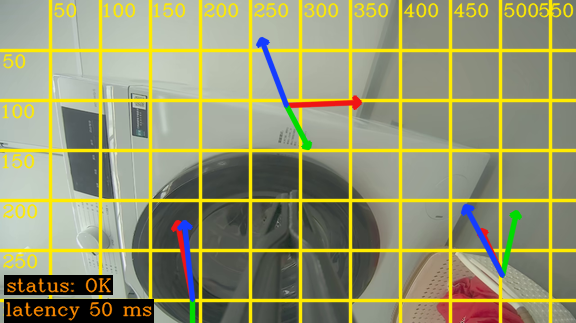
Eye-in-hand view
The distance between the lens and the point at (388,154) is 38 cm.
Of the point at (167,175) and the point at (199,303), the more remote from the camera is the point at (199,303).
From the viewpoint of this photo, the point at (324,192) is 35 cm away.
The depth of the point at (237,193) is 35 cm.
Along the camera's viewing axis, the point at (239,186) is 34 cm out.
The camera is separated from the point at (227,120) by 32 cm.
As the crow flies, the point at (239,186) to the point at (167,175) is 11 cm.
